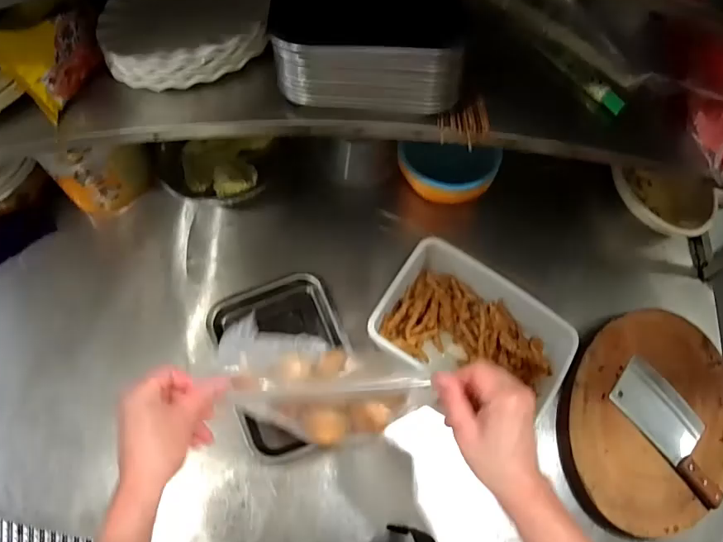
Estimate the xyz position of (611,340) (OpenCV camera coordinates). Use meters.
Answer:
(0.401, 0.096, 0.741)

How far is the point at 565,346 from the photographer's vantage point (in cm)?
70.6

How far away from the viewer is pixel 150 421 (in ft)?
1.31

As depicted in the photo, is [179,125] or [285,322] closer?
[179,125]

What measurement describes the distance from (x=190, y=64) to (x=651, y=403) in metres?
0.80

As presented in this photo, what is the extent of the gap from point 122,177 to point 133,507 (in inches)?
23.73

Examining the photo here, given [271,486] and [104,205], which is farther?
[104,205]

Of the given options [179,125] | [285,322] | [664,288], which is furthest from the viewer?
[664,288]

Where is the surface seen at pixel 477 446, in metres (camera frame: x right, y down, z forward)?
(0.104, 0.150, 0.421)

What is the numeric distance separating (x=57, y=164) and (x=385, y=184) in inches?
21.55

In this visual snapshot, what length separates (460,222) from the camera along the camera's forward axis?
891 millimetres

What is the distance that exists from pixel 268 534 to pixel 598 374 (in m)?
0.55

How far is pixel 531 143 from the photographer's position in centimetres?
55.8

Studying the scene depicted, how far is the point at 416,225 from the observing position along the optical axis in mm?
876

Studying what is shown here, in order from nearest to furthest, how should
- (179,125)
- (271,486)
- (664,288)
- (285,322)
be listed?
(179,125) → (271,486) → (285,322) → (664,288)

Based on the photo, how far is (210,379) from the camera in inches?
17.83

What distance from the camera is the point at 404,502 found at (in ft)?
2.24

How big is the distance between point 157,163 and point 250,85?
14.29 inches

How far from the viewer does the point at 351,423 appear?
0.52m

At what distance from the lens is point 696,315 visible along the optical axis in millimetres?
799

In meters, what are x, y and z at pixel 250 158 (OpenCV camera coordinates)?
(-0.192, -0.204, 0.881)

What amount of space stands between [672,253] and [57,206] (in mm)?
1183
